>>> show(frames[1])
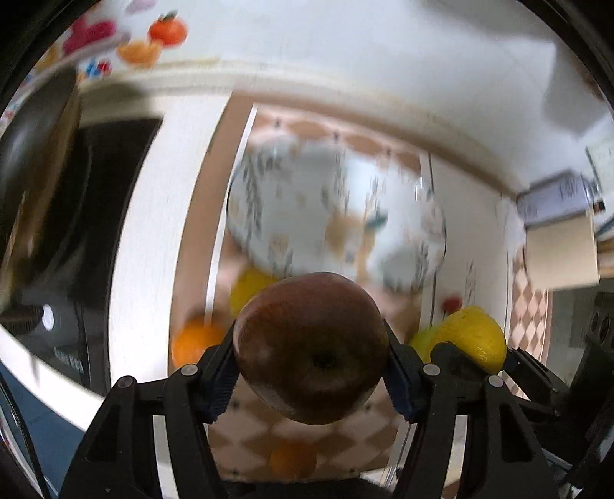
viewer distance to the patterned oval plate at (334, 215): 27.1 cm.
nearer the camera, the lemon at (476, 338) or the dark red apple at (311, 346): The dark red apple.
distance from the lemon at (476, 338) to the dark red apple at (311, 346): 10.9 cm.
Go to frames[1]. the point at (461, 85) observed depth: 21.1 cm.
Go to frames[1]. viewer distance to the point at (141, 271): 22.1 cm.
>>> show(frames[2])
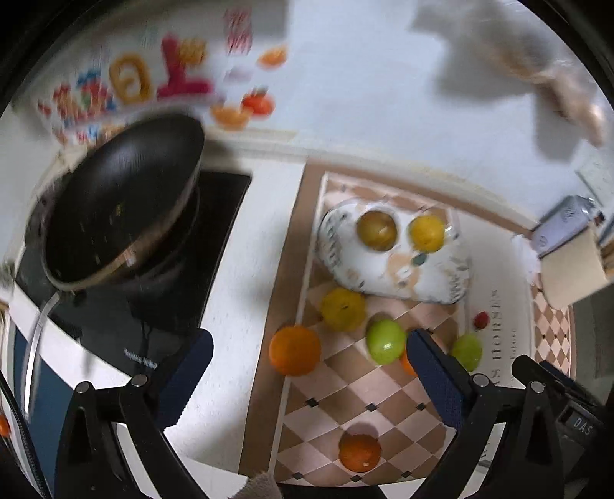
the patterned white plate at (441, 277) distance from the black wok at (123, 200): 55.9 cm.
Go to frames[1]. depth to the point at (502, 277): 33.9 cm.
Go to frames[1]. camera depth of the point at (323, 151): 26.4 cm.
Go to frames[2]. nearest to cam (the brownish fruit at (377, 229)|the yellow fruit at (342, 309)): The yellow fruit.
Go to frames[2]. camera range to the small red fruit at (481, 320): 31.5 cm.
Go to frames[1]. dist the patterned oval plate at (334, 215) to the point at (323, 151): 8.1 cm.
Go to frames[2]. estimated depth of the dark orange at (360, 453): 20.6 cm.
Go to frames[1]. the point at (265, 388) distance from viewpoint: 8.0 cm.
